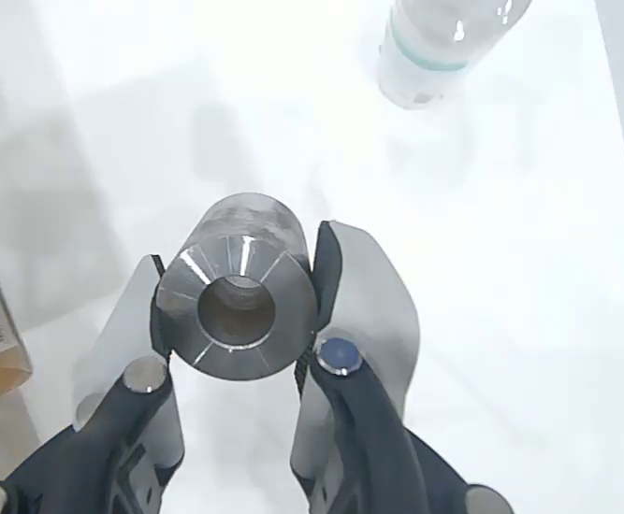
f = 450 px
**Question:** how far away is the hollow bore at pixel [238, 306] from the camera in this shot
Measure in metres.
**Answer:** 0.104 m

**Question:** how far away is the point at [560, 276] from the camera in this shot
Measure in metres.
**Answer:** 0.244 m

**Question:** how far away is the point at [2, 502] from the camera in this shot
Measure in metres.
**Answer:** 0.066 m

**Question:** how far away is the point at [167, 106] from the camera in this shot
Measure in metres.
**Answer:** 0.245 m

**Question:** how far away is the point at [316, 176] from the camera in this shot
Measure in metres.
**Answer:** 0.246 m

